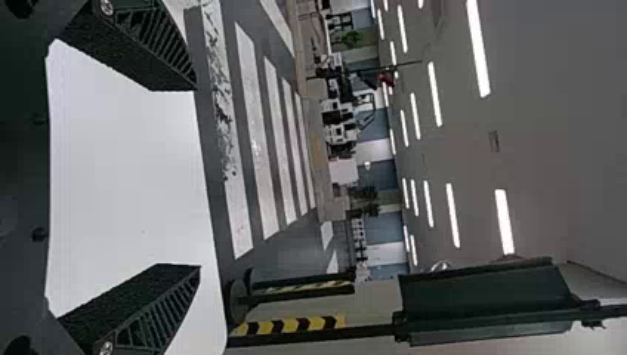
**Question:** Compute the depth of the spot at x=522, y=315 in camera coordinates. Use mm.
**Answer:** 1341 mm.

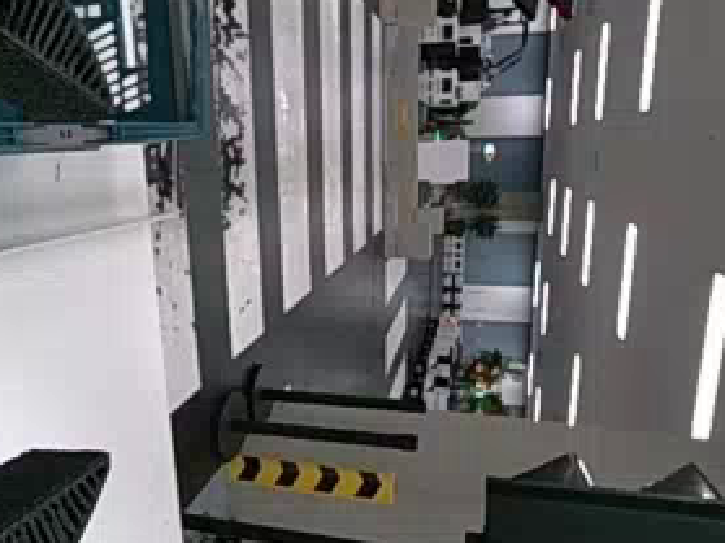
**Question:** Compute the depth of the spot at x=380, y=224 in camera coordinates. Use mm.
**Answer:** 6433 mm.

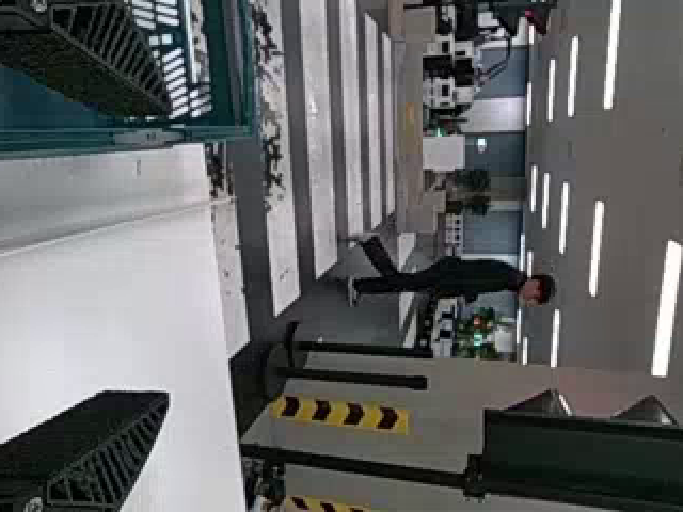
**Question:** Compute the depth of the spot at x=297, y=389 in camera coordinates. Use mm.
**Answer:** 2809 mm.

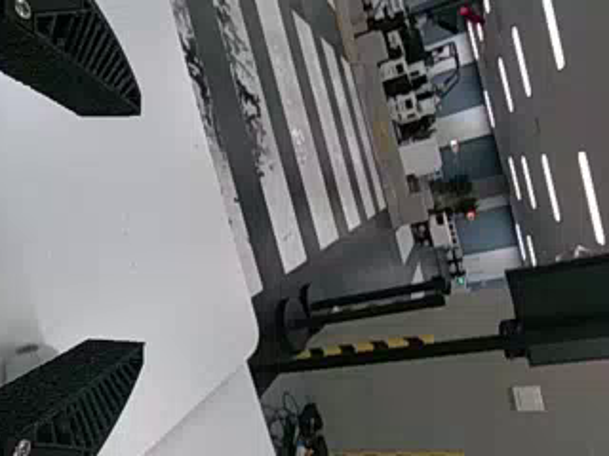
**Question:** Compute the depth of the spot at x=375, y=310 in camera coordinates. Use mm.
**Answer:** 2249 mm.

